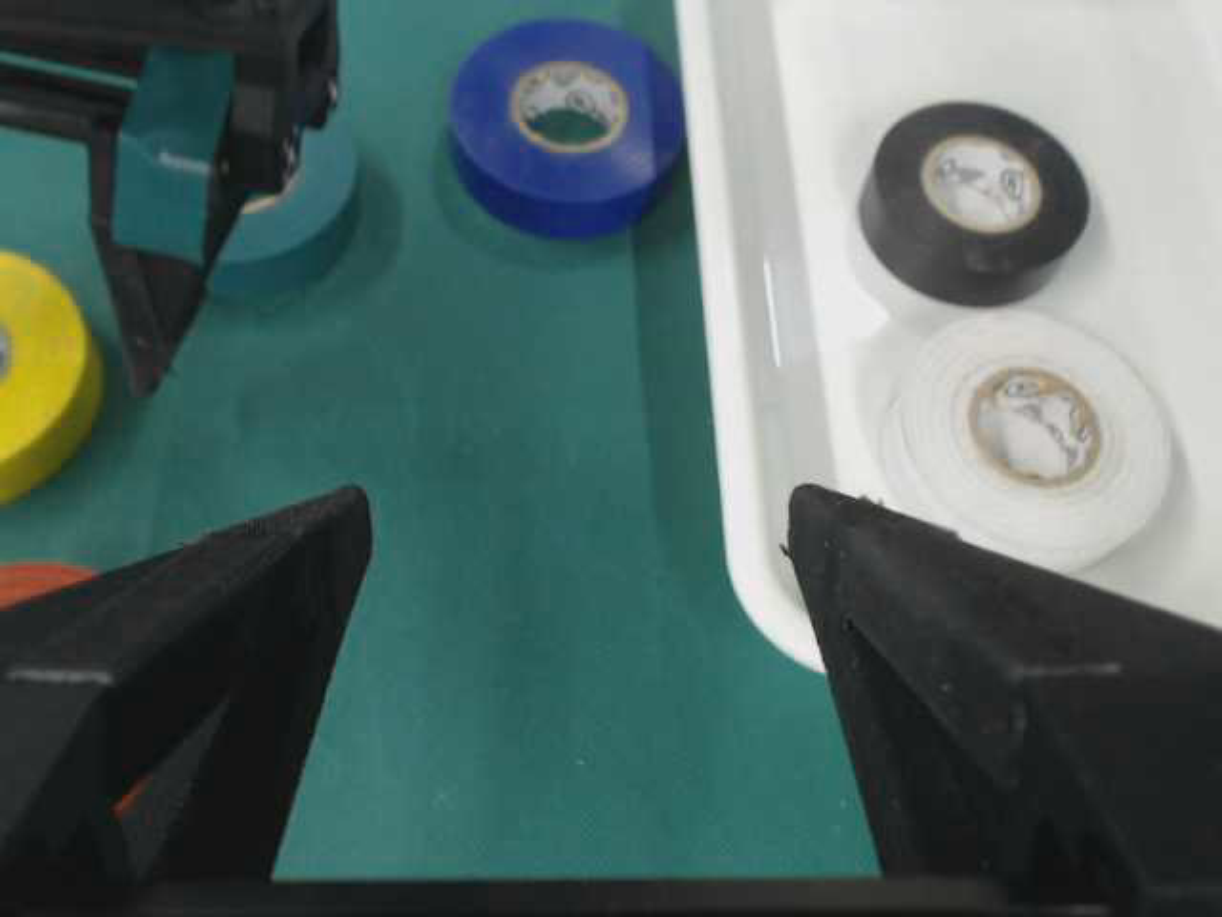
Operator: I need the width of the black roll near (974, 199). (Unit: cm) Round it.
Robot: 6 cm
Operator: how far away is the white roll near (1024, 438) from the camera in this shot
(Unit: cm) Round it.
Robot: 35 cm
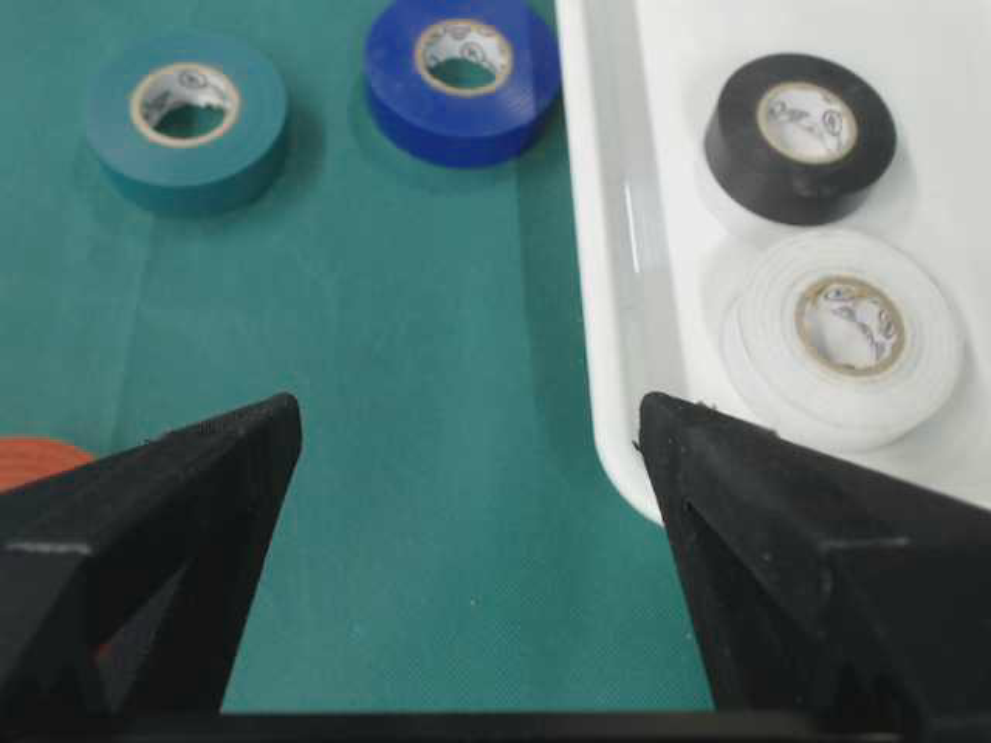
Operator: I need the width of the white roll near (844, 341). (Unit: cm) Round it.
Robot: 7 cm
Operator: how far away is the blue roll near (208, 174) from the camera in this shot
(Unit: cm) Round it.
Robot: 34 cm
